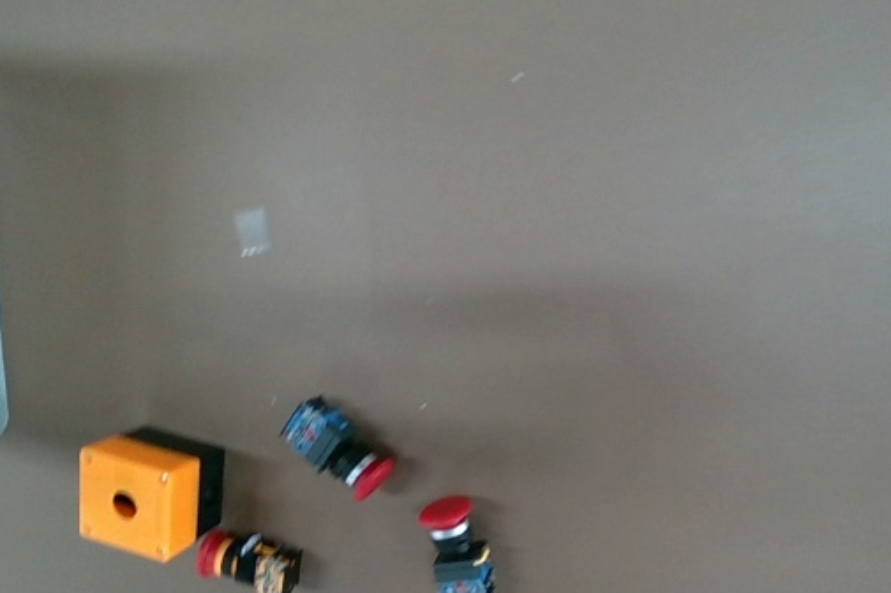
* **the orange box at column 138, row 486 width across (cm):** 8.6
